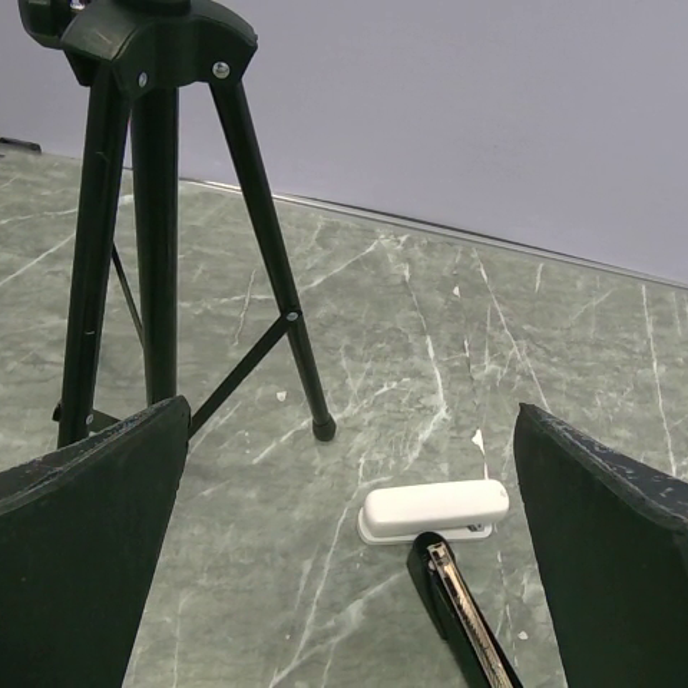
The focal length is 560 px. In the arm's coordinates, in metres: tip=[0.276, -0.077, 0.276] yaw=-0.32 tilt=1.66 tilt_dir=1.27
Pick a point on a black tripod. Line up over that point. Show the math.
Black tripod: pixel (134, 50)
Spot straight below the gripper: (240, 677)
Error right in the picture ≈ -0.085 m
Error up in the picture ≈ 0.101 m
Picture right, in the arm's axes = (cos(yaw), sin(yaw)) = (cos(-0.32), sin(-0.32)) = (0.949, -0.315)
Picture up, in the arm's axes = (-sin(yaw), cos(yaw)) = (0.315, 0.949)
Move = error right × picture right + error up × picture up = -0.085 × (0.949, -0.315) + 0.101 × (0.315, 0.949) = (-0.049, 0.123) m
Goal = tip + move = (0.276, -0.077) + (-0.049, 0.123) = (0.227, 0.046) m
Length of the move = √((-0.049)² + 0.123²) = 0.132 m
Lined up before moving (within 0.02 m)? 0.132 ≥ 0.02, so no
